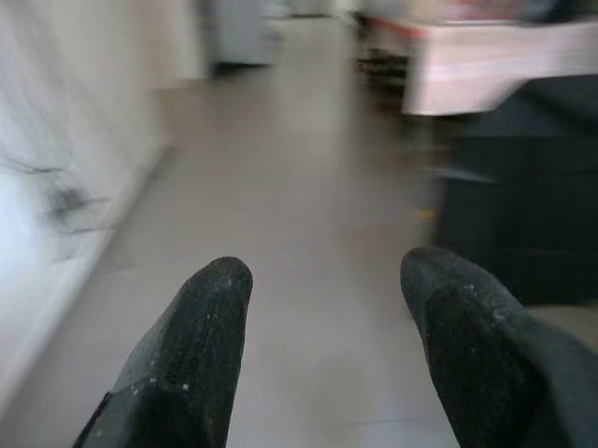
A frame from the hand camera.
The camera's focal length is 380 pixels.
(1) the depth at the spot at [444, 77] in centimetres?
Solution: 101.5 cm
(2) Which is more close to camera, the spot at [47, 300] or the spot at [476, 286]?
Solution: The spot at [476, 286]
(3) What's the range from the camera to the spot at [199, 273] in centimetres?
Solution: 8.9 cm
